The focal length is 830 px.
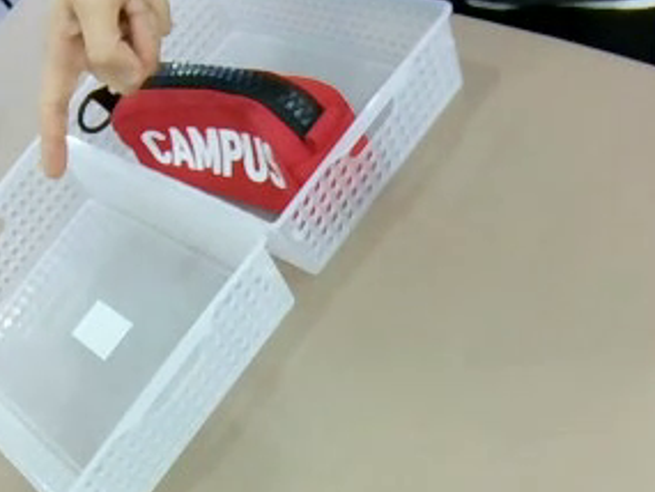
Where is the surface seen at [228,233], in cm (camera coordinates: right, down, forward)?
(-6.6, -0.9, 55.9)

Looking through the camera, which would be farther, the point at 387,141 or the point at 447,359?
the point at 387,141

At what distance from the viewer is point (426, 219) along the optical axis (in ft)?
1.875

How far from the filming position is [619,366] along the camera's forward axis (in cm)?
45.8

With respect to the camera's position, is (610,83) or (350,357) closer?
(350,357)

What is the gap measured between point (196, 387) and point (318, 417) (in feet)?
0.260

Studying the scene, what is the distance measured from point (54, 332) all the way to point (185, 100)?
219 millimetres

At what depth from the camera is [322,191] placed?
53.7cm

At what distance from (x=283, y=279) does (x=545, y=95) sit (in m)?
0.232

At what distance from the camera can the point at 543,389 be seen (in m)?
0.468

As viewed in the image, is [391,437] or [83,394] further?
[83,394]

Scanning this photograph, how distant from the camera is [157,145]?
654 mm

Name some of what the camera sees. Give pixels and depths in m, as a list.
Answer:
- pouch [233, 136]: 0.605 m

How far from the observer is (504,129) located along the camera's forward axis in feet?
1.935

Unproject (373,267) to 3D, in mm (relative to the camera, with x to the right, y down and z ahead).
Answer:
(31, 14, 565)

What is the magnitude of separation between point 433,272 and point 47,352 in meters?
0.316

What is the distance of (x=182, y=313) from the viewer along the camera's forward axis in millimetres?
607

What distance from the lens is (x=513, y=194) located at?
0.555 metres
